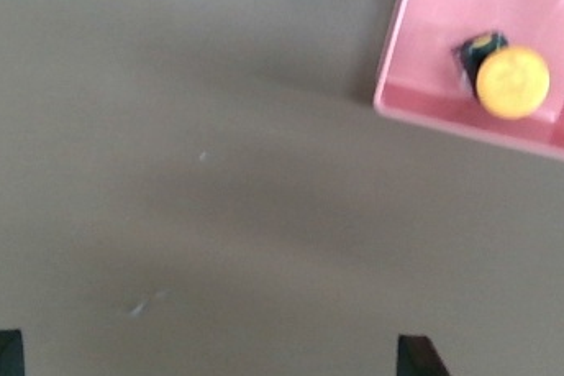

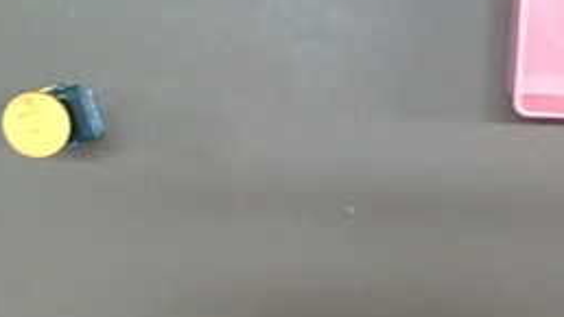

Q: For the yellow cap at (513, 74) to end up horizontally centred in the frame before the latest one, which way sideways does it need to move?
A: left
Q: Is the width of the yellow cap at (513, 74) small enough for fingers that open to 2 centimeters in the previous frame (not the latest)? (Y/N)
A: N
